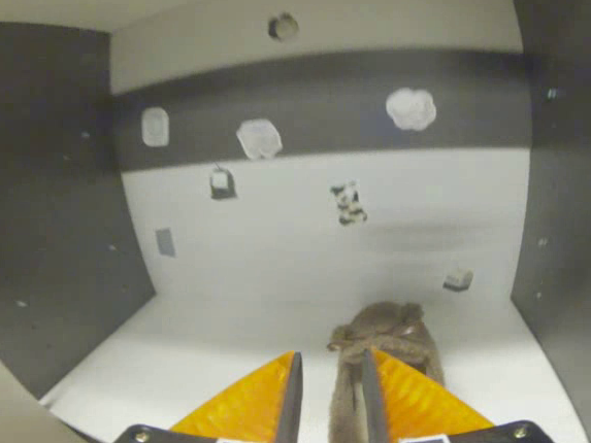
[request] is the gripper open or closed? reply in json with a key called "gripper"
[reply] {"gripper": "open"}
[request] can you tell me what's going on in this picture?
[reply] a gripper is reaching into a pale, boxy space with dark side walls, small shapes on the back wall and a soft item on the floor.
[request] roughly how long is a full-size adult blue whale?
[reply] a full-grown blue whale is usually around 25 metres long.
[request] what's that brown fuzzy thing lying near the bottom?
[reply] it's a soft, brown, fuzzy item that looks like a plush toy or a bunched-up cloth.
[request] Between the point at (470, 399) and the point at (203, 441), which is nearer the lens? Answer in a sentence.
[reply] Weighing the point at (203, 441) against the point at (470, 399) for camera distance, the nearer is the point at (203, 441).
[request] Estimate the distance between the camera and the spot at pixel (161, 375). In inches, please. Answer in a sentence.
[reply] Looking through the camera, the spot at pixel (161, 375) is about 11.2 inches away.
